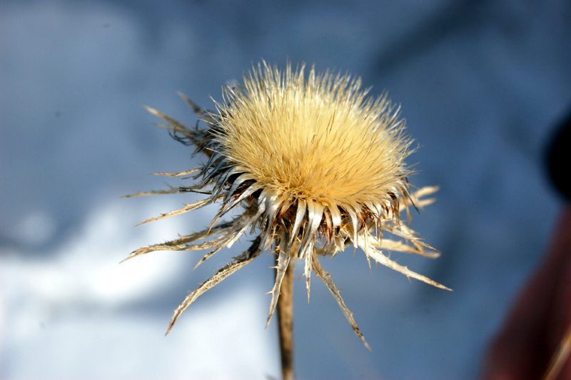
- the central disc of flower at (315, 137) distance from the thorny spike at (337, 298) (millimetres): 20
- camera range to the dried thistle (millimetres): 50
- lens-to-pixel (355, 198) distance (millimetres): 51
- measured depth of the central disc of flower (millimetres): 52
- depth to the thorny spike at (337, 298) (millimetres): 49
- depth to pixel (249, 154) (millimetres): 52
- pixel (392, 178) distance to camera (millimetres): 53
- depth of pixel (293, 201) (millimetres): 49
